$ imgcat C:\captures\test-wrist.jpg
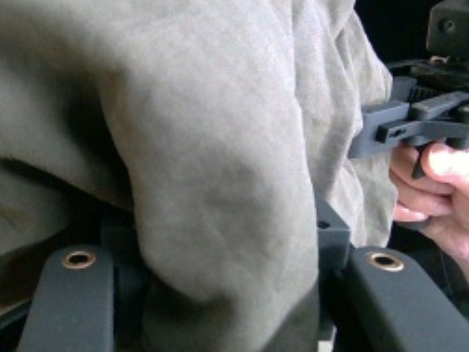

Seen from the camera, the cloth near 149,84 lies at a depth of 60 mm.
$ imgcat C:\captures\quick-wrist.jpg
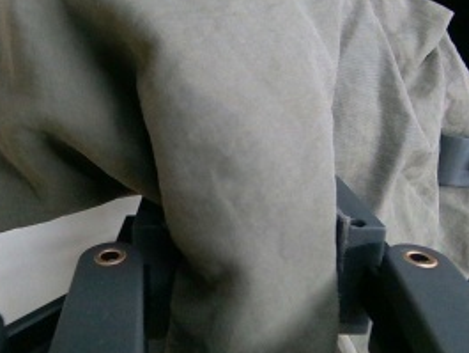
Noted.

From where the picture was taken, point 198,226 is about 67 mm away.
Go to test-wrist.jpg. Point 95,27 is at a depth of 60 mm.
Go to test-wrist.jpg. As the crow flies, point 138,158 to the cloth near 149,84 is 12 mm.
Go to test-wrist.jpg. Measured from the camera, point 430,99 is 228 mm away.
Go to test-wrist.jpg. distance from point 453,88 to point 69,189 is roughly 228 mm
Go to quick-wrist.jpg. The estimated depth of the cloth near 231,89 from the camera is 65 mm.
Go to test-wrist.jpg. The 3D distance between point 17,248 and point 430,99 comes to 215 mm.
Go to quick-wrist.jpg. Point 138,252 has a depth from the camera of 73 mm.
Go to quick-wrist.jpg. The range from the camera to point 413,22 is 172 mm.
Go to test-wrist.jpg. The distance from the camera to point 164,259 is 67 mm.
